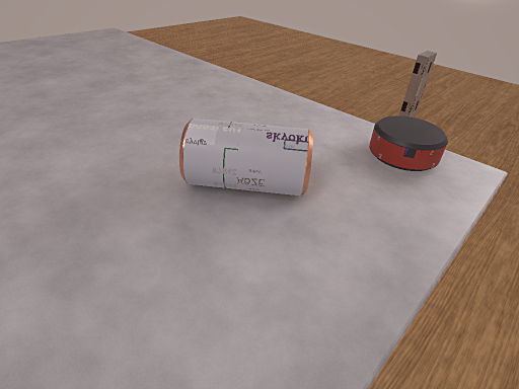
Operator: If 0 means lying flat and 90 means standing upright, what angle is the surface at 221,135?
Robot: About 26°
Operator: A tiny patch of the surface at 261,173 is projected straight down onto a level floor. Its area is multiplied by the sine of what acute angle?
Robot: About 5°
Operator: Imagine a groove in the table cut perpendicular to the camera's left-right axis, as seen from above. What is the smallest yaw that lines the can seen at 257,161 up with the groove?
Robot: About 87°
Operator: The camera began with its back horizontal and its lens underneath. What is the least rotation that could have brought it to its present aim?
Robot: About 53°
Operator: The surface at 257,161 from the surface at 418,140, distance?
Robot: About 0.20 m
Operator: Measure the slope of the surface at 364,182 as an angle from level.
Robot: About 0°
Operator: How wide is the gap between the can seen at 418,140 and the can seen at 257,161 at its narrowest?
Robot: About 0.10 m
